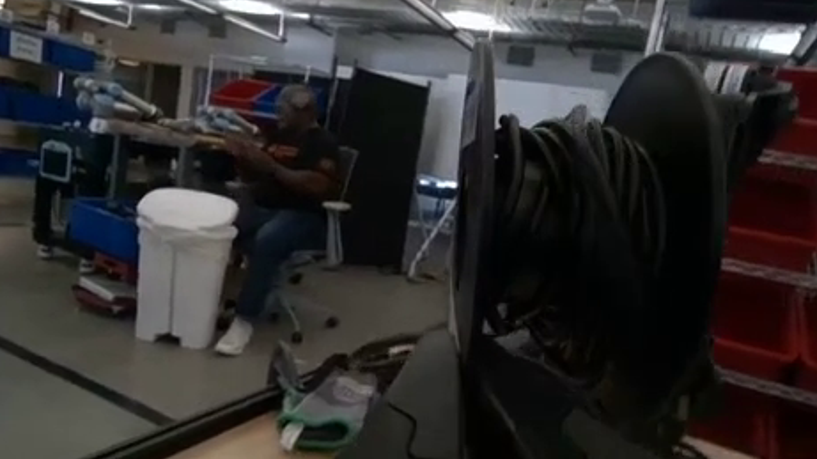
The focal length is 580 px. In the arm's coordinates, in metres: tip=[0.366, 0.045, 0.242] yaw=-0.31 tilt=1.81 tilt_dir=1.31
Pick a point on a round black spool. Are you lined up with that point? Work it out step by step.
Round black spool: at (628, 220)
Where the gripper would land, going straight down: (473, 361)
Error right in the image ≈ 0.025 m
Error up in the image ≈ 0.005 m
Image right, in the arm's axes = (cos(yaw), sin(yaw)) = (cos(-0.31), sin(-0.31)) = (0.952, -0.305)
Image up, in the arm's axes = (-sin(yaw), cos(yaw)) = (0.305, 0.952)
Move = error right · image right + error up · image up = 0.025 · (0.952, -0.305) + 0.005 · (0.305, 0.952) = (0.025, -0.003) m
Goal = tip + move = (0.366, 0.045) + (0.025, -0.003) = (0.391, 0.042) m
Length of the move = √(0.025² + (-0.003)²) = 0.025 m
Lined up (within 0.02 m)? 0.025 ≥ 0.02, so no
